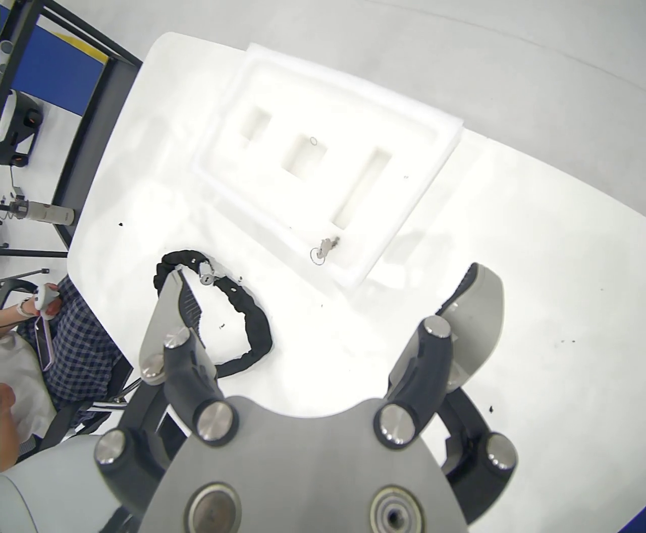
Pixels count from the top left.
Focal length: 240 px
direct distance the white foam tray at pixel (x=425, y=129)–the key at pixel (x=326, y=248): 0.164 meters.
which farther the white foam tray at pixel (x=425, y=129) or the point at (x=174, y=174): The point at (x=174, y=174).
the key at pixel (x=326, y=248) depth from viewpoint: 0.275 meters.
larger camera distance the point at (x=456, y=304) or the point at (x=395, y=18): The point at (x=395, y=18).
